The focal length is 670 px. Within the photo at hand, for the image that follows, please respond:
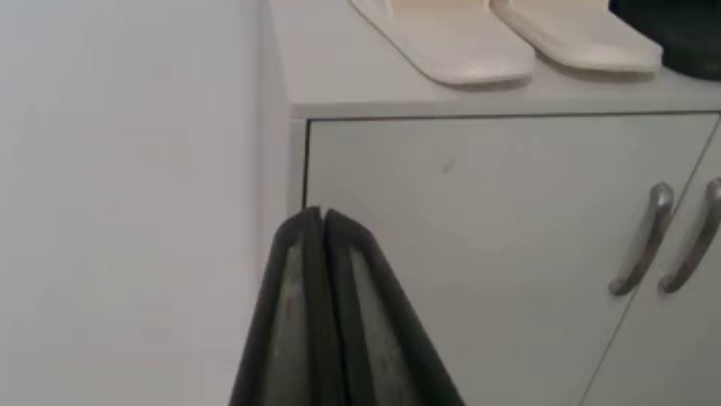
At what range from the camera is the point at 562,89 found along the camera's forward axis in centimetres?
35.7

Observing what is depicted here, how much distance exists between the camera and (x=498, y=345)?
44.8 cm

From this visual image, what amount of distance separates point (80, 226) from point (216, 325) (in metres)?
0.19

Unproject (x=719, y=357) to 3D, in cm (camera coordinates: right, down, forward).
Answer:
(25.2, 11.1, 50.0)

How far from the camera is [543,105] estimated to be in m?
0.35

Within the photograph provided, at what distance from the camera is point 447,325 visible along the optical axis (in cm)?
42.6

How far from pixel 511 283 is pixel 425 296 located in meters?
0.05

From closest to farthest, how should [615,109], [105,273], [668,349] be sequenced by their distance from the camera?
1. [615,109]
2. [668,349]
3. [105,273]

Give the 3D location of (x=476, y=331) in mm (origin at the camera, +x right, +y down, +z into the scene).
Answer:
(72, 82, 434)

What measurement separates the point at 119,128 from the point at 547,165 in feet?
1.20

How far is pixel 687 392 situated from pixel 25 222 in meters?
0.58

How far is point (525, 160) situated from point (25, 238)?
477 millimetres

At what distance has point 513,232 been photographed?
390 millimetres

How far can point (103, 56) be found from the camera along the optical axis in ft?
1.74

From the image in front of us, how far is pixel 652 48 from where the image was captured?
14.52 inches

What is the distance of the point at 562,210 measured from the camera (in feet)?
1.28

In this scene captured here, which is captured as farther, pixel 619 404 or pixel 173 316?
pixel 173 316

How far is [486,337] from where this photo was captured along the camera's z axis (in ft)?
1.45

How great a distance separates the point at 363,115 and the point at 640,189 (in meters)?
0.17

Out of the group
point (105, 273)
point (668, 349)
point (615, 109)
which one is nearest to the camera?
point (615, 109)

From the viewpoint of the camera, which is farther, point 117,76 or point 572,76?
point 117,76

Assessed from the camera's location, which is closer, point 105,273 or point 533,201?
point 533,201

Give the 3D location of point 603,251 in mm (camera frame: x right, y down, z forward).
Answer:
(141, 29, 415)
